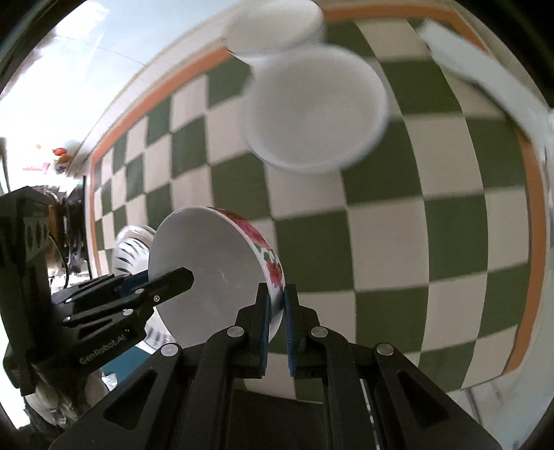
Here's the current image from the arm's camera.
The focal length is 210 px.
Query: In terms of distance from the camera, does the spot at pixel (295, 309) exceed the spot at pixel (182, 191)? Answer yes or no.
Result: no
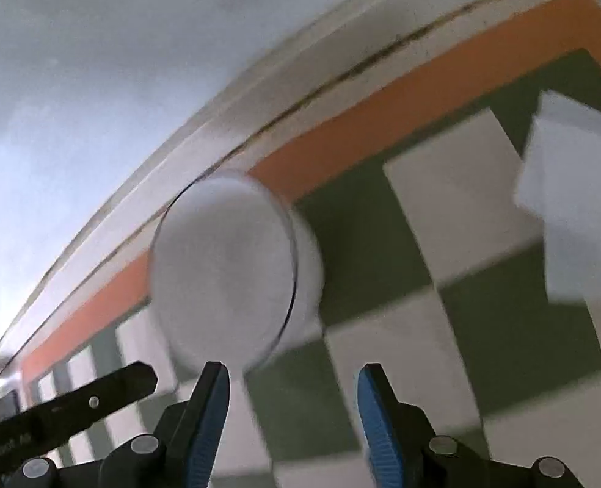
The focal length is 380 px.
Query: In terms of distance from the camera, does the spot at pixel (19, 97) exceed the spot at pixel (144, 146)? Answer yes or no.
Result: no
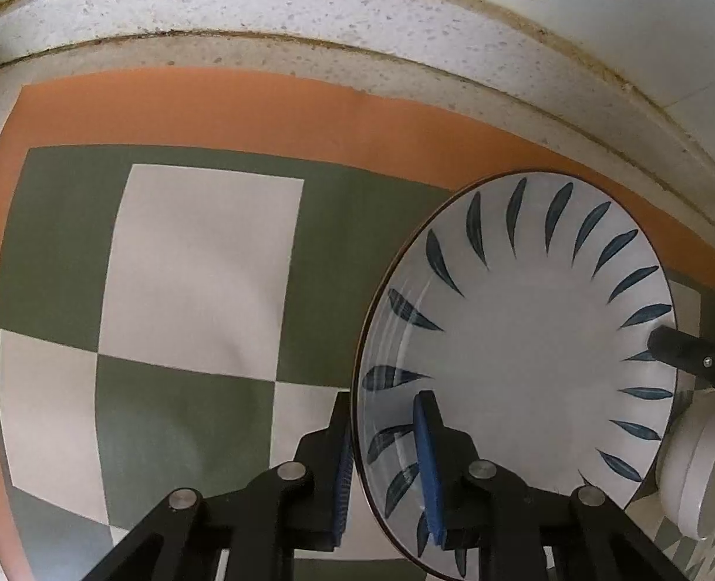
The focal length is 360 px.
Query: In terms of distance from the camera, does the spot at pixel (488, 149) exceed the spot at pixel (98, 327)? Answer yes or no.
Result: yes
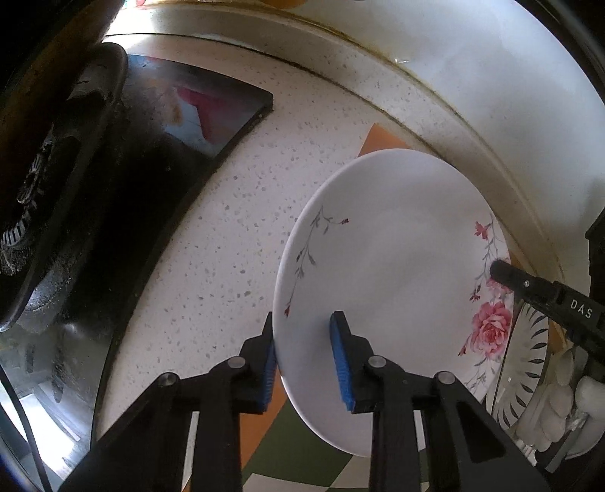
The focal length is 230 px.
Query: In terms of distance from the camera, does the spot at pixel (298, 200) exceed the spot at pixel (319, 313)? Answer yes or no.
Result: yes
